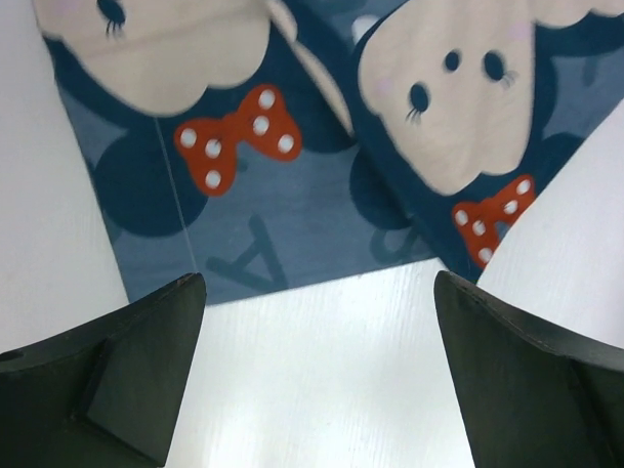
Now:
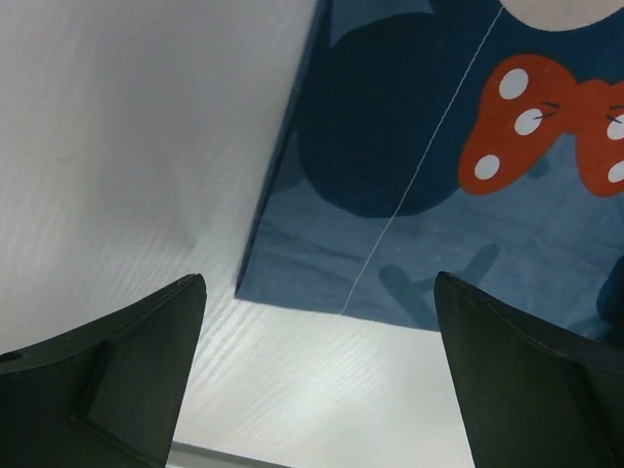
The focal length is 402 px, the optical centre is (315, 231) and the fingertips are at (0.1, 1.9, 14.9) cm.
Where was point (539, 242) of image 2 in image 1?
[284, 202]
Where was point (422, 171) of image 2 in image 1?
[179, 197]
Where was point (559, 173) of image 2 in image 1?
[255, 161]
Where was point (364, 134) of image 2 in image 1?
[136, 194]
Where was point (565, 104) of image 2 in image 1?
[223, 131]
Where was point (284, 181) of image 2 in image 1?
[113, 236]
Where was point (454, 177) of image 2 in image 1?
[199, 192]
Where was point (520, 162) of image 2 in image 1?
[228, 167]
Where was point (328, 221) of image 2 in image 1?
[152, 248]
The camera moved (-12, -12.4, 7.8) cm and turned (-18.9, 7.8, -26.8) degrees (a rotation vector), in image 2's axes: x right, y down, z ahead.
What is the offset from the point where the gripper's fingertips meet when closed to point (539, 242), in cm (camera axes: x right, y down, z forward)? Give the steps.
Same point in image 1: (284, 202)
Lens distortion: small
With the camera's turn undone = (284, 202) rotated by (18.9, -7.8, 26.8) degrees = (276, 37)
Disparity in x = 276 - 539 = -263 px
Pixels from centre = 276 - 315 = -39 px
Depth = (focal length · move right - pixels from centre · move ahead) / disparity = (402 · (-12) - (-39) · 7.8) / (-263) = (-4824 - (-304.2)) / (-263) = -4519.8 / (-263) = 17.2 cm
Right of the camera = (x - centre x) · depth / focal length = (539 - 315) · 17.2 / 402 = 9.6 cm
Down from the camera = (y - centre y) · depth / focal length = (242 - 231) · 17.2 / 402 = 0.5 cm
From the fingertips = (right, down, depth) - fingertips = (9.6, 0.5, 17.2) - (0.1, 1.9, 14.9) = (9.5, -1.4, 2.3) cm
Between the fingers? no
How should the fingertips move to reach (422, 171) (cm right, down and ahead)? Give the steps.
Same point in image 1: (179, 197)
Lens distortion: small
With the camera's turn undone = (179, 197) rotated by (18.9, -7.8, 26.8) degrees = (166, -33)
Disparity in x = 166 - 422 = -256 px
Pixels from centre = 166 - 315 = -149 px
Depth = (focal length · move right - pixels from centre · move ahead) / disparity = (402 · (-12) - (-149) · 7.8) / (-256) = (-4824 - (-1162.2)) / (-256) = -3661.8 / (-256) = 14.3 cm
Right of the camera = (x - centre x) · depth / focal length = (422 - 315) · 14.3 / 402 = 3.8 cm
Down from the camera = (y - centre y) · depth / focal length = (171 - 231) · 14.3 / 402 = -2.1 cm
From the fingertips = (right, down, depth) - fingertips = (3.8, -2.1, 14.3) - (0.1, 1.9, 14.9) = (3.7, -4.0, -0.6) cm
Between the fingers? no
